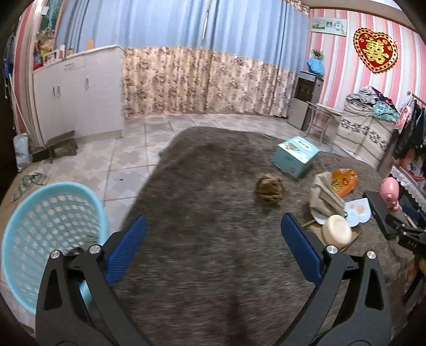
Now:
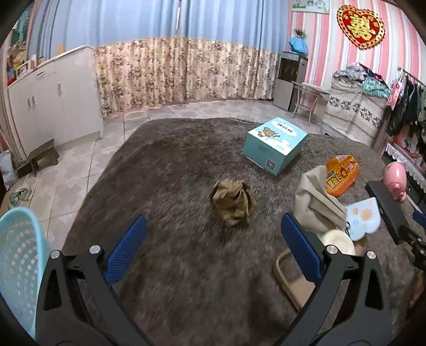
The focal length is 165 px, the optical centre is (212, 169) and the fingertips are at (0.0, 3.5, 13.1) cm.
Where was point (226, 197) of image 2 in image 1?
[270, 184]
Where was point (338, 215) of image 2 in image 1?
[339, 204]
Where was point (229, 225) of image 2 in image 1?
[267, 205]
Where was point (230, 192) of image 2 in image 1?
[272, 180]
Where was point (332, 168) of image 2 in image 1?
[336, 177]
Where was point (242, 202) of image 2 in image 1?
[277, 190]
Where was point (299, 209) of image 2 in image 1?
[313, 196]
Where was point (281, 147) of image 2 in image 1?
[301, 157]
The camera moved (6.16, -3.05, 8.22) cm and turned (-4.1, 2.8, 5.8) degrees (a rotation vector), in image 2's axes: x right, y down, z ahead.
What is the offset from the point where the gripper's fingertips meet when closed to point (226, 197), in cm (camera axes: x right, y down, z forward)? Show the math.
In image 1: (270, 184)
Lens distortion: too large to triangulate
Depth by eye ~ 15.9 cm
Right of the camera = (x - centre x) * depth / focal length = (226 - 212) * 15.9 / 165 = 1.3 cm
Down from the camera = (y - centre y) * depth / focal length = (197 - 169) * 15.9 / 165 = 2.7 cm
Offset = (right, down, depth) - fingertips = (1.3, 2.7, 15.9) - (0.0, 3.5, 13.1) = (1.3, -0.8, 2.8) cm
Between the fingers? no
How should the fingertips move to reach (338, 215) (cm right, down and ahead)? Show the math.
In image 1: (339, 204)
Lens distortion: too large to triangulate
Depth by eye ~ 14.4 cm
Right of the camera ~ 14.5 cm
Down from the camera ~ 5.3 cm
Offset = (right, down, depth) - fingertips = (14.5, 5.3, 14.4) - (0.0, 3.5, 13.1) = (14.5, 1.8, 1.3) cm
Between the fingers? no
